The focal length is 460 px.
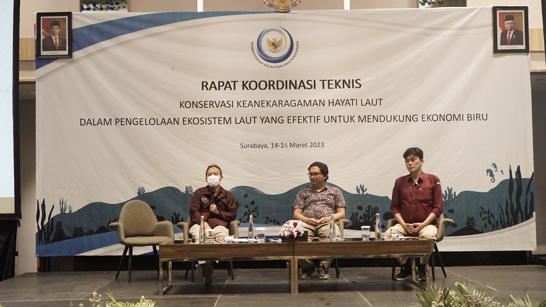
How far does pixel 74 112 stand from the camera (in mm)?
5102

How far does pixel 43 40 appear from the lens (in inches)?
201

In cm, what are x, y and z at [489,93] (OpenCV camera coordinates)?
(238, -66, 507)

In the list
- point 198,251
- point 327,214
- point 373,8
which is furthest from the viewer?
point 373,8

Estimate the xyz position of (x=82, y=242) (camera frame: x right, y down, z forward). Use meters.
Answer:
(-2.08, 0.97, 5.05)

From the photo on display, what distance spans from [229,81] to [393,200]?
7.14 ft

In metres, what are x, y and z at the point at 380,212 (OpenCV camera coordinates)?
(1.18, 0.65, 5.07)

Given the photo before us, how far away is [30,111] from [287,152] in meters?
3.57

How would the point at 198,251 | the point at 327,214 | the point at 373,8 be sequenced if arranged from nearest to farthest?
1. the point at 198,251
2. the point at 327,214
3. the point at 373,8

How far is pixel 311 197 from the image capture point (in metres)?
4.55

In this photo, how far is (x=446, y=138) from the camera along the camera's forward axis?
5.06 metres

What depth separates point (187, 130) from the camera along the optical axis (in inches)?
201

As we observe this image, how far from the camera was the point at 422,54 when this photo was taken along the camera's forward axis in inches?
202

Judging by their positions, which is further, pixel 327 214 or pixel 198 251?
pixel 327 214

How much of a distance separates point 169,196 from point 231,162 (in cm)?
77

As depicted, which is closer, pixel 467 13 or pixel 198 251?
pixel 198 251

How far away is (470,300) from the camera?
190cm

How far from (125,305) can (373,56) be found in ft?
12.7

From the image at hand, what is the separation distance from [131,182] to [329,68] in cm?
252

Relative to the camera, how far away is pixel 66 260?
5203 mm

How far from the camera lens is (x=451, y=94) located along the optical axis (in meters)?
5.09

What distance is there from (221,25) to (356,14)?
4.99ft
